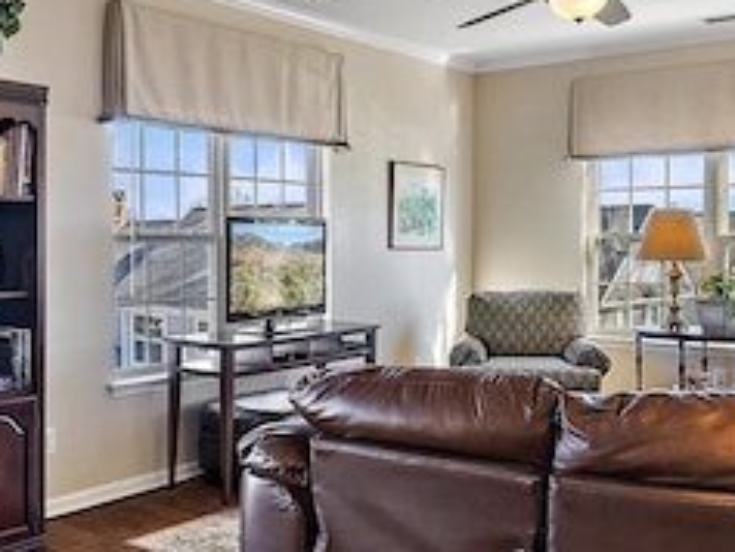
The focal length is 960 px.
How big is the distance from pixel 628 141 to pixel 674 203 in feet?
1.62

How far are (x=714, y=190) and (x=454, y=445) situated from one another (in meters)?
4.64

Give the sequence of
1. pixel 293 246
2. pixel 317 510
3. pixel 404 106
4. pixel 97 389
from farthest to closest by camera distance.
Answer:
pixel 404 106, pixel 293 246, pixel 97 389, pixel 317 510

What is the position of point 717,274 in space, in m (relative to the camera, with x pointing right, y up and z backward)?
(2.13, 0.02, -6.15)

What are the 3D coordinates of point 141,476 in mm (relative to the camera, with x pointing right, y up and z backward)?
(-1115, -975, -4634)

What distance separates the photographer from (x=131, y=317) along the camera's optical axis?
4.62m

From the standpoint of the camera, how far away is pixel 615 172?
661cm

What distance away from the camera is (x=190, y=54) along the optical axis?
15.4 feet

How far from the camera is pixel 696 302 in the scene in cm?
581

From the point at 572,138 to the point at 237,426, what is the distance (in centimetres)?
319

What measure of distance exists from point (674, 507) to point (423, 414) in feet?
1.78

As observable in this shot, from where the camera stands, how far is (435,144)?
21.9 feet

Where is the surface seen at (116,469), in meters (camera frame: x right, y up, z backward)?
(-1.20, -0.92, -4.51)

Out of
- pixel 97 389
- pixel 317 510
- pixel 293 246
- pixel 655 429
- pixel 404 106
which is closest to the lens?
pixel 655 429

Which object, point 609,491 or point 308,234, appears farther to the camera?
point 308,234

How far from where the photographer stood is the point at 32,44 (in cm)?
403

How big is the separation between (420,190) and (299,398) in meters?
4.28

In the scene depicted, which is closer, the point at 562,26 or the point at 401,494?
the point at 401,494

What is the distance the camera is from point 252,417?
472 centimetres

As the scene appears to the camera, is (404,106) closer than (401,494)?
No

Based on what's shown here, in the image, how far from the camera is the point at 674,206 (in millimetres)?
6301

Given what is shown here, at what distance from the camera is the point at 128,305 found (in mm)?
4598

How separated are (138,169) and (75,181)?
444 millimetres
